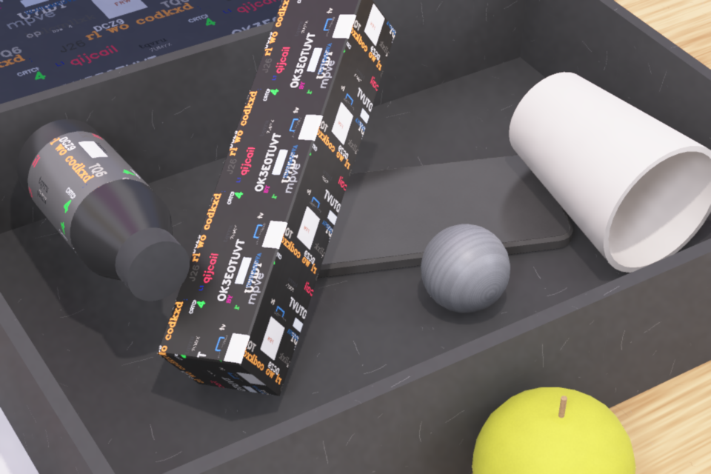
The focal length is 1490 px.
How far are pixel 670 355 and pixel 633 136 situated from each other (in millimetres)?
109

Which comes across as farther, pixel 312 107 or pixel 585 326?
pixel 312 107

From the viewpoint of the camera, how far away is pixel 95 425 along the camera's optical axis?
662 millimetres

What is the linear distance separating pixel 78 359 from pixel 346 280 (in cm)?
13.7

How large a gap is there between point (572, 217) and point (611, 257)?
3.1cm

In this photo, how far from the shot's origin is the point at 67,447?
1.879 ft

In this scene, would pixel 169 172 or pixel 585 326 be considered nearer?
pixel 585 326

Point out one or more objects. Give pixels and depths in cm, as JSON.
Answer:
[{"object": "bottle", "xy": [103, 208], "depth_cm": 66.3}, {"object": "ball", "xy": [465, 268], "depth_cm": 69.4}]

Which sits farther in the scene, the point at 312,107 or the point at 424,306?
the point at 424,306

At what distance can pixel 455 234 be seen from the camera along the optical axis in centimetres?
70.3

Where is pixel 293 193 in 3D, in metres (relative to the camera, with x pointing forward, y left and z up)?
(0.660, 0.027, 0.019)

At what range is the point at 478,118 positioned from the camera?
848 millimetres

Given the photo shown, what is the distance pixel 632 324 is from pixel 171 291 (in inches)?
8.03

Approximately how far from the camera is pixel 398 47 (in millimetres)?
838

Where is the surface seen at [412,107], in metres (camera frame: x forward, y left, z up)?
(0.854, -0.033, 0.074)

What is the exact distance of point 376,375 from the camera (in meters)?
0.689

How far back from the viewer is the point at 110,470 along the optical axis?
54.8cm

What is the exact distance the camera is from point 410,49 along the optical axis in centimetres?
84.4
